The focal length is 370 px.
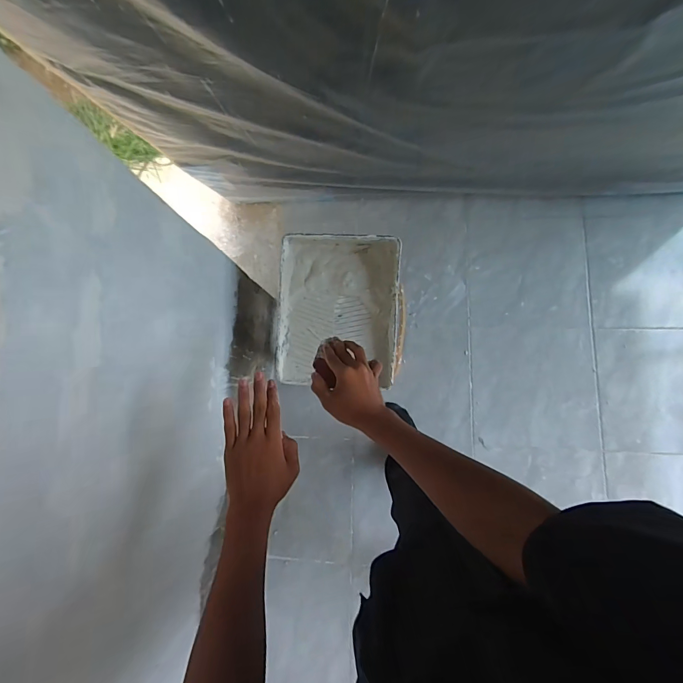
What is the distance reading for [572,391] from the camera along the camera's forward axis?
48.26 inches

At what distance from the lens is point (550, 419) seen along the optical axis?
1.231m

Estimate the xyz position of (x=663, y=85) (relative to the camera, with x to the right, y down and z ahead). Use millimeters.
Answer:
(564, -451, 649)

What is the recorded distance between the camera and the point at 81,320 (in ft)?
1.476

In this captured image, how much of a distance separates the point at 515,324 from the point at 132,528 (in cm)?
119.0

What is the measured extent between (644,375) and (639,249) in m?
0.418

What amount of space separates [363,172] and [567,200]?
71.5 cm

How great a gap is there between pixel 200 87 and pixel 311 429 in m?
1.000

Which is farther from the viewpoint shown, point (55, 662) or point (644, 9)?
point (644, 9)

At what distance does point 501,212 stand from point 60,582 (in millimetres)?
1431

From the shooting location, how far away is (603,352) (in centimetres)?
125.4

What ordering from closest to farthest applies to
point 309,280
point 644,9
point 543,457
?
point 644,9 → point 309,280 → point 543,457

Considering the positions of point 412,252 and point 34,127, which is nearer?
point 34,127

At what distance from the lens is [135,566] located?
0.592 m

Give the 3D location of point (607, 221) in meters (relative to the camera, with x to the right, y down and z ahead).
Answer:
(0.865, -0.396, 1.219)

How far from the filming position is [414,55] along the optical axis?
58.1 cm

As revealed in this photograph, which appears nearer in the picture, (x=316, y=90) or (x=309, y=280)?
(x=316, y=90)

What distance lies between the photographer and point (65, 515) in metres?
0.440

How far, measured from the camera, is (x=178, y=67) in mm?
603

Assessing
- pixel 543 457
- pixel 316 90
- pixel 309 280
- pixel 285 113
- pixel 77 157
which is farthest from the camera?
pixel 543 457

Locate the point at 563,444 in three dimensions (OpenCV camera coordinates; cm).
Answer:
(71.1, 32.5, 122.3)

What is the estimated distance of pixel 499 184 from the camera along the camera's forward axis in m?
1.102

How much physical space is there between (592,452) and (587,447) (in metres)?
0.022
